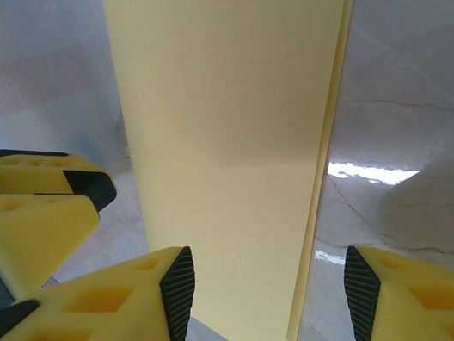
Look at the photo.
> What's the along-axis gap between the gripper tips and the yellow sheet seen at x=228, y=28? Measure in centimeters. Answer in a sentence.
In the pointing direction, the distance still to close between the jaws and the yellow sheet seen at x=228, y=28 is 3.5cm.
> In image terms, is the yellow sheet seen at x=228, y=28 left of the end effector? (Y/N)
Y
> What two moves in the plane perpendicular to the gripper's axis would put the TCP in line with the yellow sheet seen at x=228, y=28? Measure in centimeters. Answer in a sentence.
To line the gripper up with the yellow sheet seen at x=228, y=28 in its own frame, it should move 1.2cm to the left and 5.7cm up.
